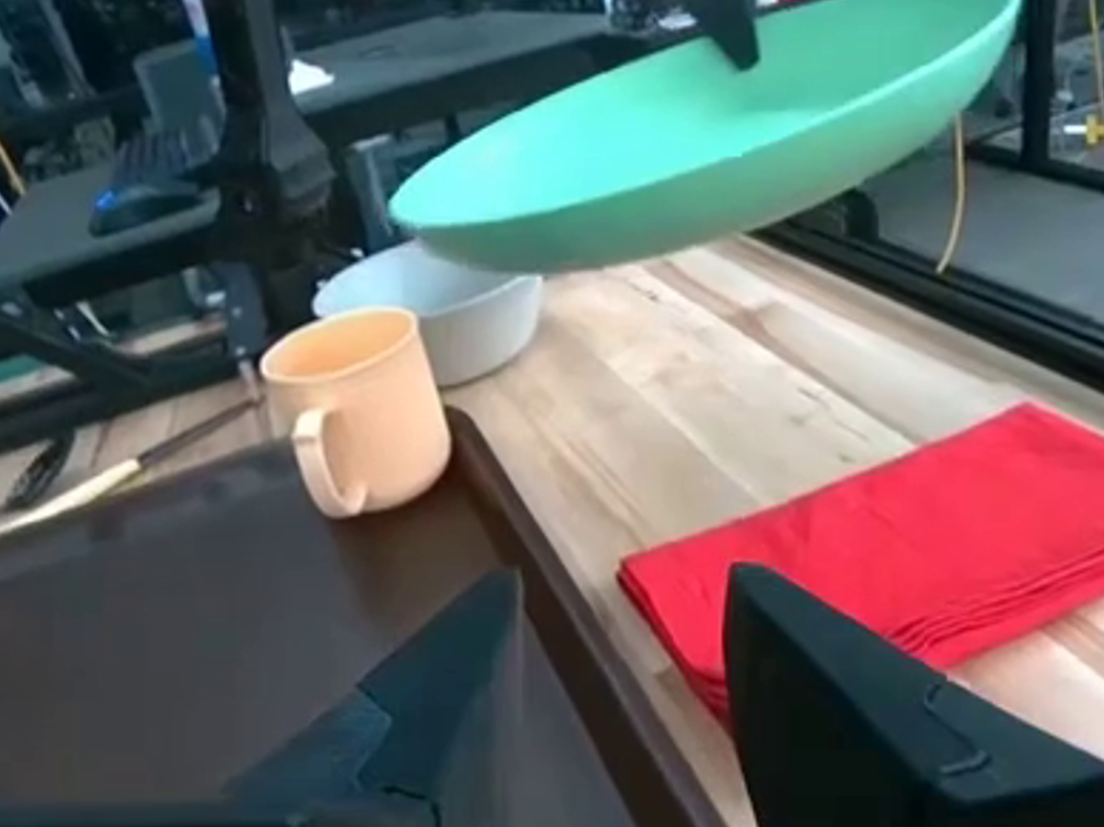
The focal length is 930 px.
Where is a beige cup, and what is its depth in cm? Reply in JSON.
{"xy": [363, 451], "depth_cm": 47.6}
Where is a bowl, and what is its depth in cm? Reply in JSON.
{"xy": [694, 124], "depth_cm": 45.9}
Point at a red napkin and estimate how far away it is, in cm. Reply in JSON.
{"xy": [959, 543], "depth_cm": 37.5}
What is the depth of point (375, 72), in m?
1.122
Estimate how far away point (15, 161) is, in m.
3.477
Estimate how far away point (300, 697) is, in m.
0.393
